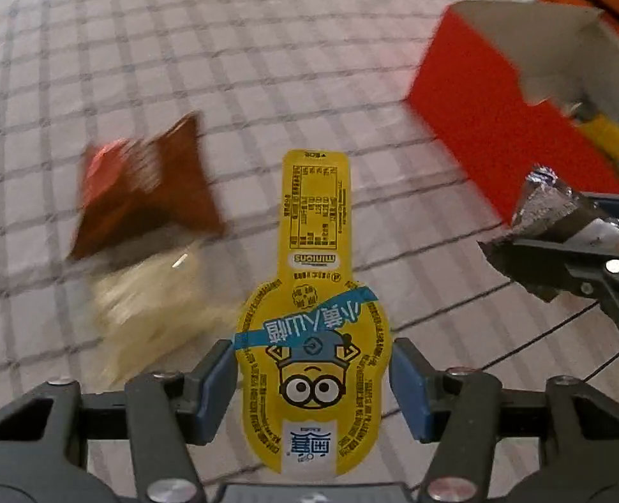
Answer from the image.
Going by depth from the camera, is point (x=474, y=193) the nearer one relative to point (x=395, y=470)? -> no
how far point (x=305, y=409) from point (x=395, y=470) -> around 14.3 centimeters
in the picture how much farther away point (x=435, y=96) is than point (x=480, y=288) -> around 5.3 centimeters
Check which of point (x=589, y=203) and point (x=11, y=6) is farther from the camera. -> point (x=11, y=6)
